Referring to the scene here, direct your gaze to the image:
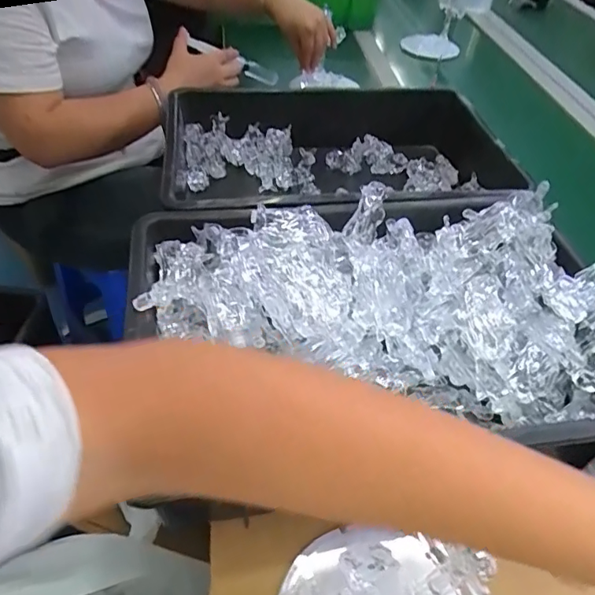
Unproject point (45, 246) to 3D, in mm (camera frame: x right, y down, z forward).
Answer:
(-519, -105, 1007)

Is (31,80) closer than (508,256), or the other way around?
(508,256)

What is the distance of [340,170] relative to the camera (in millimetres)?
646

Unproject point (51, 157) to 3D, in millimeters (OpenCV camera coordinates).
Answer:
(-392, -223, 779)

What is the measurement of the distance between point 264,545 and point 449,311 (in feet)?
0.787

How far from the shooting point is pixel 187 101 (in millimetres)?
596

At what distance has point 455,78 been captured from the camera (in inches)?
44.62

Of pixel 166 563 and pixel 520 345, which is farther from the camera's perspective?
pixel 166 563

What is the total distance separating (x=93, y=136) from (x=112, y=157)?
40 millimetres

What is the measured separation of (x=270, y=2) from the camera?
0.681 m

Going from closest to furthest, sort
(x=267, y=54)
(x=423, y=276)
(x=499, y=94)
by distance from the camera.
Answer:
(x=423, y=276)
(x=267, y=54)
(x=499, y=94)

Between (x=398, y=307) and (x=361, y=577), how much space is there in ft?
0.680

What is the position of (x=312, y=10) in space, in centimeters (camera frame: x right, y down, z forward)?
(2.2, -40.8, 69.5)

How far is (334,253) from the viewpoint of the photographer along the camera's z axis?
43.8 centimetres

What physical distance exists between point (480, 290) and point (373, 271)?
0.316 ft

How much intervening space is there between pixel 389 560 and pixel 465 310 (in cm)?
21.0

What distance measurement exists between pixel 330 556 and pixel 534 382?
0.706 feet

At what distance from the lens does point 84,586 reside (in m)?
0.495

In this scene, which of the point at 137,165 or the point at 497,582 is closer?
the point at 497,582

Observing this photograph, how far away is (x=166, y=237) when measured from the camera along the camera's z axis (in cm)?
45.2

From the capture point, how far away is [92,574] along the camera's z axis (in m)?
0.509

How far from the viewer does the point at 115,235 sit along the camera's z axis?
966mm

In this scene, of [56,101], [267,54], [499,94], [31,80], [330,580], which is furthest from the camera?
[499,94]
